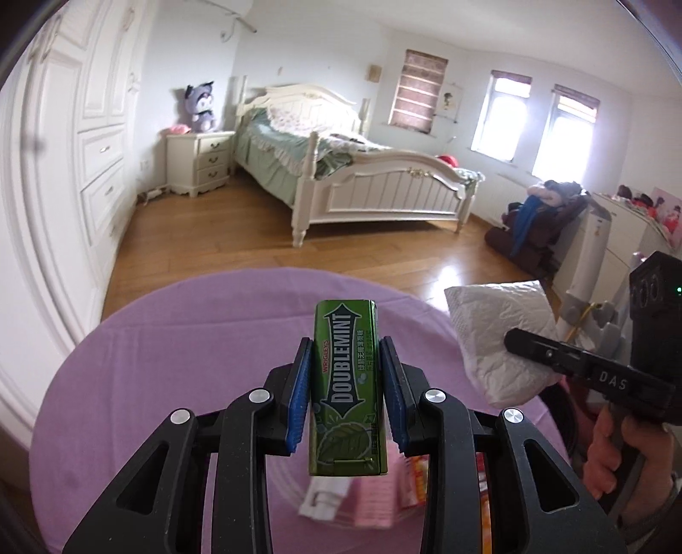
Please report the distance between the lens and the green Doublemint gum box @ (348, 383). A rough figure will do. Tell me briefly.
From the lens, the green Doublemint gum box @ (348, 383) is about 10 centimeters away.
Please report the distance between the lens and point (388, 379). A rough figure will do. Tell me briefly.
From the lens, point (388, 379) is about 10 centimeters away.
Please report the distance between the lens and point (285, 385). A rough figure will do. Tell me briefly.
From the lens, point (285, 385) is about 9 centimeters away.
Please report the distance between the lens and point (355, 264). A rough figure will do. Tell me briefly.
From the lens, point (355, 264) is about 156 centimeters away.
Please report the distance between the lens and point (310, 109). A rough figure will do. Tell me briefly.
From the lens, point (310, 109) is about 286 centimeters away.
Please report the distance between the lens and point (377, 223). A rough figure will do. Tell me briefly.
From the lens, point (377, 223) is about 223 centimeters away.
